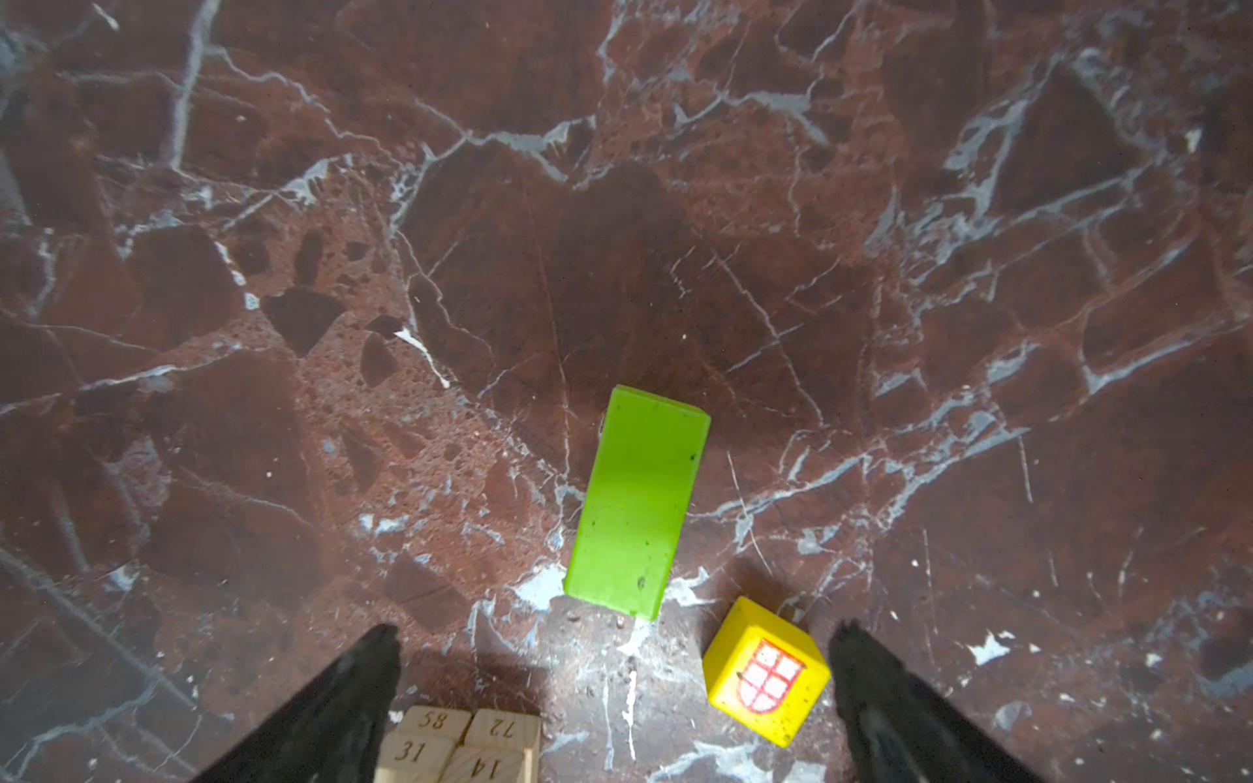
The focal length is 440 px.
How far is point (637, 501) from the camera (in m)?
0.13
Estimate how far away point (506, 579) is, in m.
0.17
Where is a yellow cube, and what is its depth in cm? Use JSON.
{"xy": [767, 675], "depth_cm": 14.1}
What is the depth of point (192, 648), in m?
0.18
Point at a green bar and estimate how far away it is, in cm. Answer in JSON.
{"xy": [654, 430], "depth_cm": 13.0}
